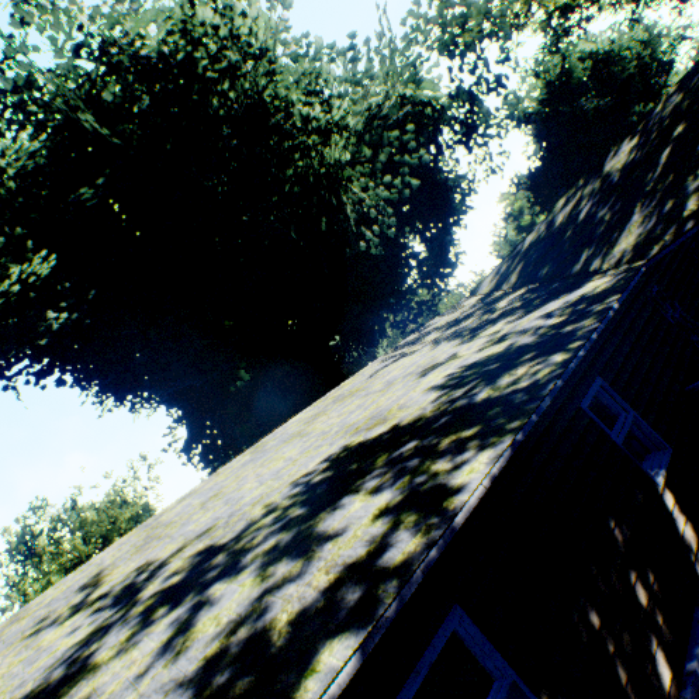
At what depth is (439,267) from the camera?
2422cm

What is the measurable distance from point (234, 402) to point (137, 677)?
18.7 metres

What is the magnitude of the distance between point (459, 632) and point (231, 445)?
1736 cm

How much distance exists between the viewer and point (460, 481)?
3.57m

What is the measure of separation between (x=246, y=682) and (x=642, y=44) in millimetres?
97935

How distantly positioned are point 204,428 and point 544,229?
20.2 meters

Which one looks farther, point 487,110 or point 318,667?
point 487,110

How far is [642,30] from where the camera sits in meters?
75.8

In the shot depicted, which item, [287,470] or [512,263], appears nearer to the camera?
[287,470]

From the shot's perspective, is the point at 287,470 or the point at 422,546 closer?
the point at 422,546

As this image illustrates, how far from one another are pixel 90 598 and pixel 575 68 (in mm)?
89115

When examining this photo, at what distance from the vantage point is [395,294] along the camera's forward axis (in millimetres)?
20770

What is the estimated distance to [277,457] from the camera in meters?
7.54

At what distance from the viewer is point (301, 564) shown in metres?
3.55

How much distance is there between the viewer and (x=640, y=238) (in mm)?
8257

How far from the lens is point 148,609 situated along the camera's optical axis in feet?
13.8

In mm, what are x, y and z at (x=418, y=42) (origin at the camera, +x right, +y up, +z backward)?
(2731, 12210, -18723)

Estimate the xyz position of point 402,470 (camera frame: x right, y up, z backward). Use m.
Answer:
(0.52, -1.19, -4.35)

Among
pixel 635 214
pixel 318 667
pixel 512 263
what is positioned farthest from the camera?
pixel 512 263

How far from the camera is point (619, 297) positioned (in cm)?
652

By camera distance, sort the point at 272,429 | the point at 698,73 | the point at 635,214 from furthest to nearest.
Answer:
the point at 272,429 → the point at 698,73 → the point at 635,214

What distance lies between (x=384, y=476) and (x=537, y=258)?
984 cm

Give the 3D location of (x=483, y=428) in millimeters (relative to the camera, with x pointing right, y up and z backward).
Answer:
(1288, -773, -4365)
